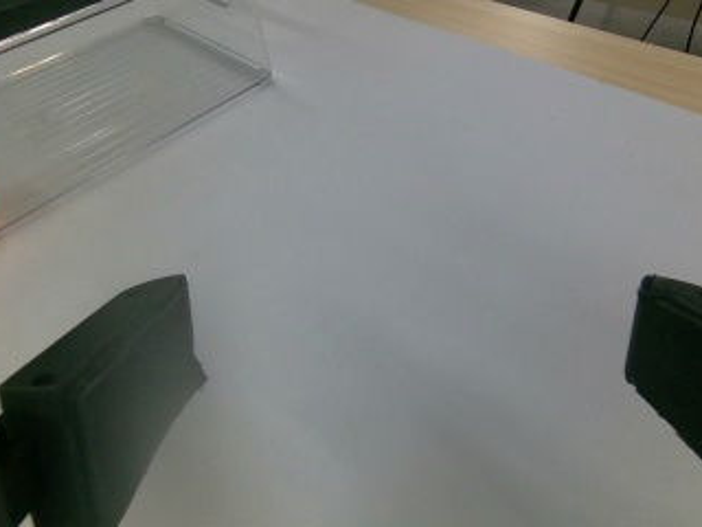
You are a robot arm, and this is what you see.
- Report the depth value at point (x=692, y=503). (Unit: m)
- 0.132 meters.
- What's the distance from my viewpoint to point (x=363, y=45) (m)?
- 0.323 meters.
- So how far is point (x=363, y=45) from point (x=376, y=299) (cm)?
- 21.1 centimeters.
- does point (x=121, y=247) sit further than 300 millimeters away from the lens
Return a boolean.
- False
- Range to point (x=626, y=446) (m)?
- 0.144 meters.
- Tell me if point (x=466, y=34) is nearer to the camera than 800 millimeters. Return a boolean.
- True
